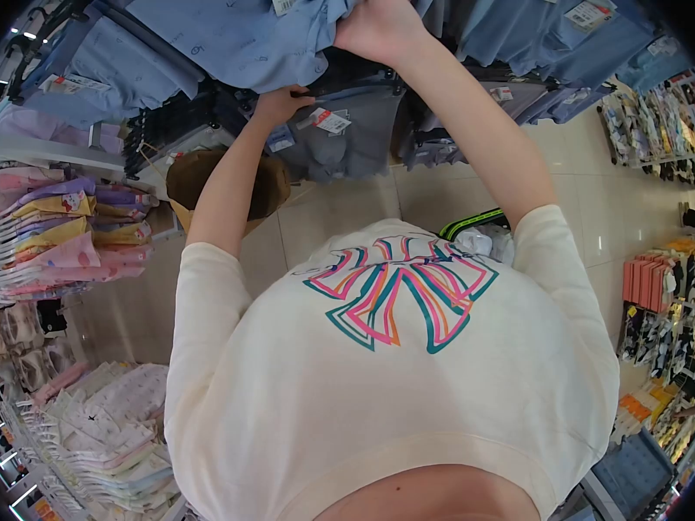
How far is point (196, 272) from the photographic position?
23.6cm

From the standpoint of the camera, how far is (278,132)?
456 mm

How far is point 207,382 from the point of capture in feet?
0.524

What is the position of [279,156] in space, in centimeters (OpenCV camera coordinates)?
(-15.5, -24.0, 56.7)

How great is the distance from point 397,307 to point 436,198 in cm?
122.4

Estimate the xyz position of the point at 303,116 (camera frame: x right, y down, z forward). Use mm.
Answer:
(-79, -265, 434)

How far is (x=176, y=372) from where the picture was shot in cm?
17.0

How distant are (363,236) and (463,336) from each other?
20.3 centimetres

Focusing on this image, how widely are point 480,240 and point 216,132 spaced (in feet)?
2.949

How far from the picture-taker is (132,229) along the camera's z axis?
0.800 meters

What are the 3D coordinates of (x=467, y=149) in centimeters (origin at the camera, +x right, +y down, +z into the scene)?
(12.1, -11.3, 23.3)

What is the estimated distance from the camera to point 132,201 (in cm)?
80.3

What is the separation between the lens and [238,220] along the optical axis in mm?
293

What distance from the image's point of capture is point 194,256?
24.4cm

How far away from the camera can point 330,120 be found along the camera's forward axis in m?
0.467
